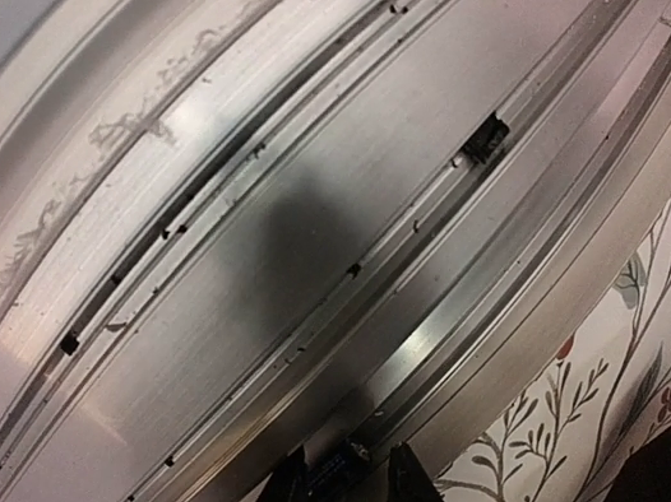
Query: Between the point at (614,500) and the point at (390,26), which is at greater depth?
Result: the point at (614,500)
Query: the depth at the point at (383,470) in m?
Result: 0.093 meters
Query: depth of the point at (272,70)
Give it in m.
Result: 0.066 meters
Query: Depth estimate for the point at (572,496), please. Give it in m.
Result: 0.109 meters
